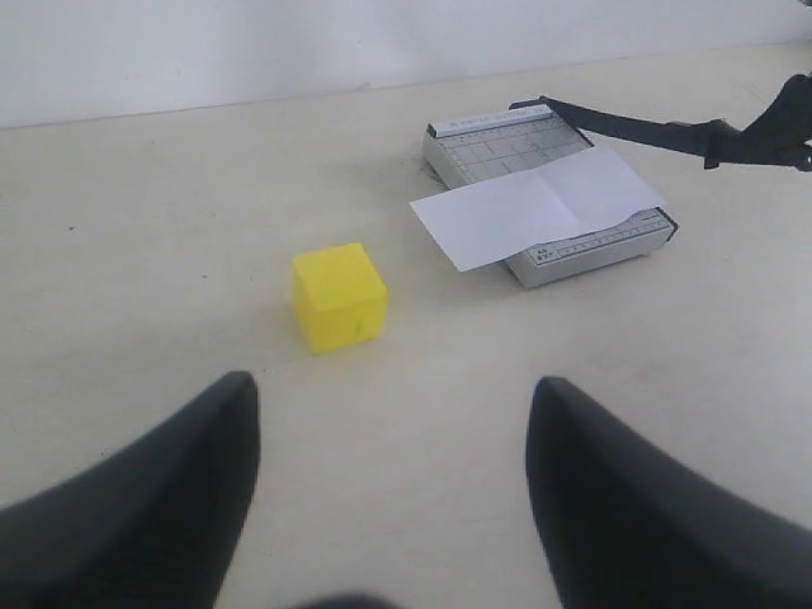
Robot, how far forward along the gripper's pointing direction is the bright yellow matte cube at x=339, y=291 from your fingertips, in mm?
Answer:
345
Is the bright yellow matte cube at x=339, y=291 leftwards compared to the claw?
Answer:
yes
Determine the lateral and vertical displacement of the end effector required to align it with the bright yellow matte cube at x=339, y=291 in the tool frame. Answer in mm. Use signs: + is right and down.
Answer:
[-40, 109]
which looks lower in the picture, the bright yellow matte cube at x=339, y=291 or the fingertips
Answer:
the fingertips
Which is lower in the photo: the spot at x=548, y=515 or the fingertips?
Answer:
the spot at x=548, y=515
